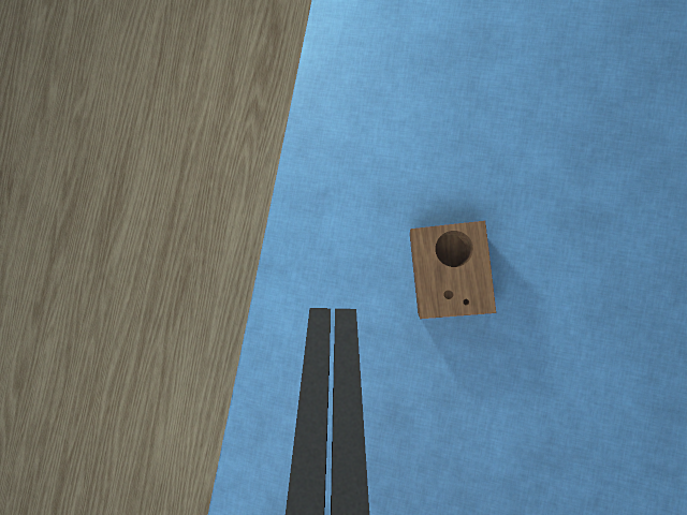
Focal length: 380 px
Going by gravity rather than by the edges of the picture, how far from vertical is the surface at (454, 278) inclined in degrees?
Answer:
90 deg.
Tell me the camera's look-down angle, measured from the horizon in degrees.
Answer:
81 deg.
